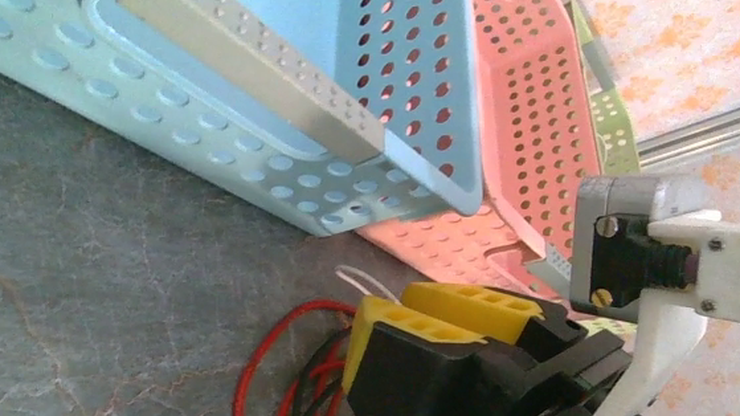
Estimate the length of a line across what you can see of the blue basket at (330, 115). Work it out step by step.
Real size ~ 16.3 cm
Edge pixels: (43, 92), (474, 92)
Apparent size = 474 - 43 = 431 px
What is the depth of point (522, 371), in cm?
15.8
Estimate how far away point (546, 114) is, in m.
0.455
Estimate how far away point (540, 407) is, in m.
0.160
